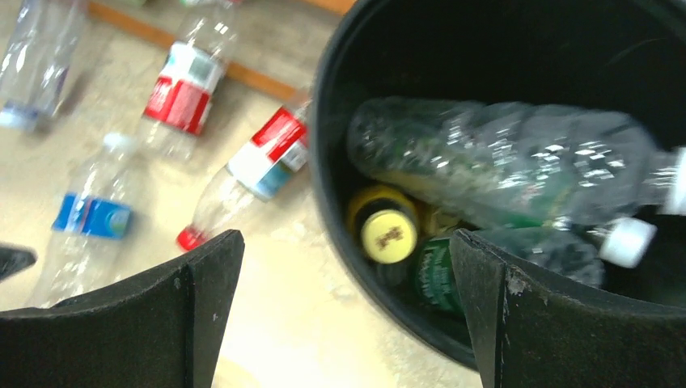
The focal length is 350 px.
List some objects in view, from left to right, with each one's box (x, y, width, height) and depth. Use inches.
- clear plastic bottle: [0, 0, 88, 132], 15.9 in
- bottle with blue label: [28, 133, 114, 175], 14.0 in
- bottle with red label: [138, 0, 104, 162], 14.9 in
- bottle with red label: [177, 89, 133, 162], 14.5 in

